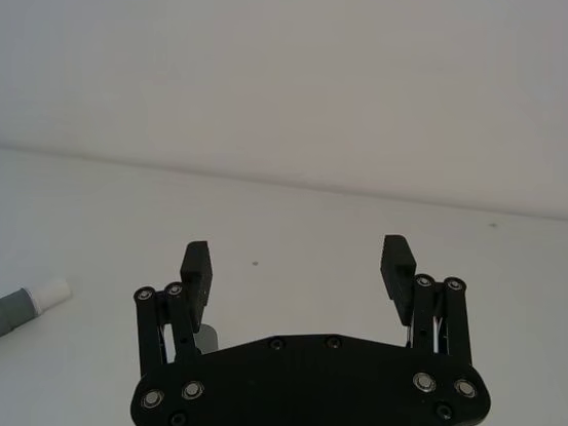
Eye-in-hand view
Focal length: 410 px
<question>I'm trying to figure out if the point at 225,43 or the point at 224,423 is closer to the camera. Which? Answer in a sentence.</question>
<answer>Comparing how far the point at 225,43 and the point at 224,423 are from the camera, the nearer is the point at 224,423.</answer>
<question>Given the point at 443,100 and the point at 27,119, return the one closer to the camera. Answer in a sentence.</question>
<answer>Depth-wise, of the point at 443,100 and the point at 27,119, the nearer is the point at 443,100.</answer>
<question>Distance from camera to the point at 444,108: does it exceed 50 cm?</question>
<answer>no</answer>
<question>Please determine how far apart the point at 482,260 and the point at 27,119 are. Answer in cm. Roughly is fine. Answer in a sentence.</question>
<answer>The 3D distance between the point at 482,260 and the point at 27,119 comes to 56 cm.</answer>
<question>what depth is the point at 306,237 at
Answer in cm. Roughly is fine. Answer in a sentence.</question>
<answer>The point at 306,237 lies at roughly 39 cm from the camera.</answer>
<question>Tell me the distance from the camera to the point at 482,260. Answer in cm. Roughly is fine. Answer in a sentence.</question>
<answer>From the lens, the point at 482,260 is about 36 cm away.</answer>
